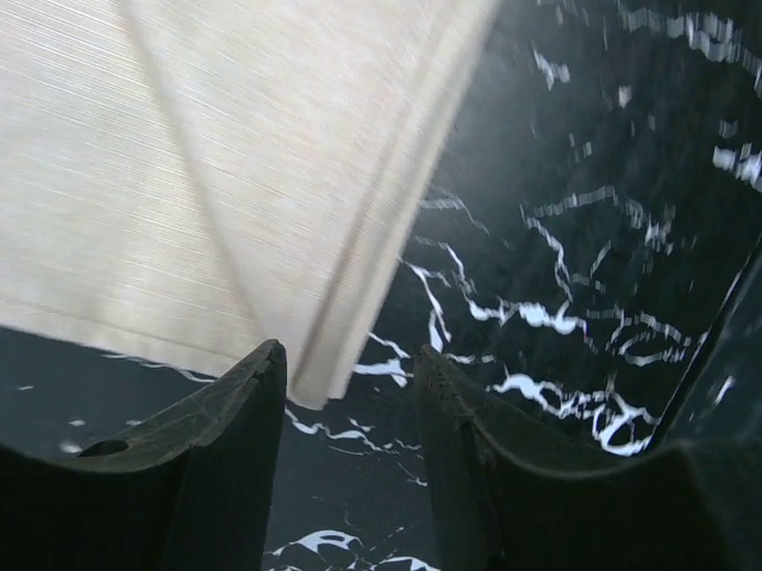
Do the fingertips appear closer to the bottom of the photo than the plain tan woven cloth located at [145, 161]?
Yes.
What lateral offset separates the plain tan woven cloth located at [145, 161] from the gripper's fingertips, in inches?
It comes to 2.9 in to the left.
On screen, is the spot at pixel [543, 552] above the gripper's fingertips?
No.
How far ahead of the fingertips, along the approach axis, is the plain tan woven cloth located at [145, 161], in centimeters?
Looks like 7.2 cm.
